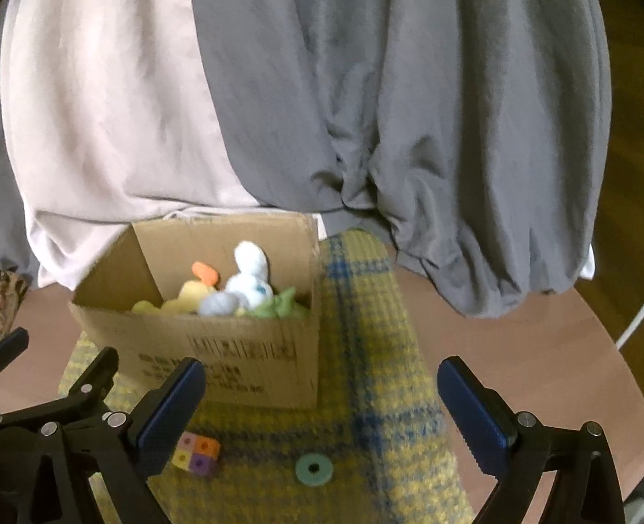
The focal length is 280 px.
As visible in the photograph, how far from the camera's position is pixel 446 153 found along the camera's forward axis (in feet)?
1.35

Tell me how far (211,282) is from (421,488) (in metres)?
0.33

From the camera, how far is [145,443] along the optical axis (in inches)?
2.13

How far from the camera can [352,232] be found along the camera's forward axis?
0.55 m

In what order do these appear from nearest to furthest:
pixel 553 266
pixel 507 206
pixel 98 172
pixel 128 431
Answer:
pixel 128 431, pixel 507 206, pixel 98 172, pixel 553 266

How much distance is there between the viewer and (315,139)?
0.38m

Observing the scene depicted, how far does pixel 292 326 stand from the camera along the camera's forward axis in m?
0.18

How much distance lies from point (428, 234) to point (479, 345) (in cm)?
19.0

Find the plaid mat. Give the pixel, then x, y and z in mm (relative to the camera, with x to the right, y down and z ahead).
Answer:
(363, 330), at (53, 88, 357)

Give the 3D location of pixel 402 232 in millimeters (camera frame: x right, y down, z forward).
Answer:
(139, -53, 478)

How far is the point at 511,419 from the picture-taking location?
60mm

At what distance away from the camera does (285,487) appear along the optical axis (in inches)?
7.84

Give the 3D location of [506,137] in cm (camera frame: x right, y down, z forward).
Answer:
(23.3, -16.1, 27.8)

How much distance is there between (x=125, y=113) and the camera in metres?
0.30

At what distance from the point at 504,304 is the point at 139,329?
44.0 centimetres

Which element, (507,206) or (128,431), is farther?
(507,206)

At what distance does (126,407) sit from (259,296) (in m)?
0.22

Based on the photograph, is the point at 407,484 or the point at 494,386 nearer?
the point at 407,484
